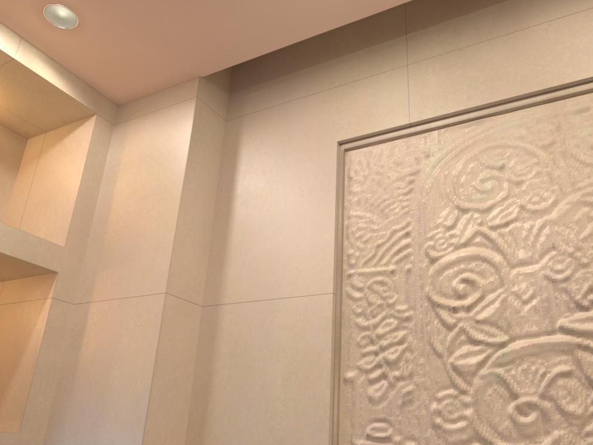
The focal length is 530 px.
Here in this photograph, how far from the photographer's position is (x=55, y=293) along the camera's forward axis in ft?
5.07

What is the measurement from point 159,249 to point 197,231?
0.42ft

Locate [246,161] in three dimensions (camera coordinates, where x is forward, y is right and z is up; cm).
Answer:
(166, -16, 19)

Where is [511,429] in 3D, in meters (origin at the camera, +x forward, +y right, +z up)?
(1.05, 0.43, -0.41)

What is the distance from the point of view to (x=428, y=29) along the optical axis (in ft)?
4.90

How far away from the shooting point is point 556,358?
106 cm

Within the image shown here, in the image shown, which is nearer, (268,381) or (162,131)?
(268,381)

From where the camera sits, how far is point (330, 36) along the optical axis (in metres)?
1.68

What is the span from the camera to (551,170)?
119 cm

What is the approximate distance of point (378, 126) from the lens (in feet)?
4.77

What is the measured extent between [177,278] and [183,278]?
2 cm

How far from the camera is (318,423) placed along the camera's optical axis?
1.22m

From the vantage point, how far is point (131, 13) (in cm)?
147

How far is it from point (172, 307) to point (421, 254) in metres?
0.67

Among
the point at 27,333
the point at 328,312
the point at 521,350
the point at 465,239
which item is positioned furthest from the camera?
the point at 27,333

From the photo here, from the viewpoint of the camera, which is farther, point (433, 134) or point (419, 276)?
point (433, 134)

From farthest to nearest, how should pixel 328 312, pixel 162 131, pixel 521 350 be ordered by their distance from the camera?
pixel 162 131 > pixel 328 312 > pixel 521 350

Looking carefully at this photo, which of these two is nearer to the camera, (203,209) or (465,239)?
(465,239)

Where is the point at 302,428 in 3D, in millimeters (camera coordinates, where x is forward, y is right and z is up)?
(1238, 15, -483)

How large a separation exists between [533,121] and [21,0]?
1.38m

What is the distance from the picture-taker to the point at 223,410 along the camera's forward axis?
137cm

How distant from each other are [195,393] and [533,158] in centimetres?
105

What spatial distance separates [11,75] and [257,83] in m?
0.76
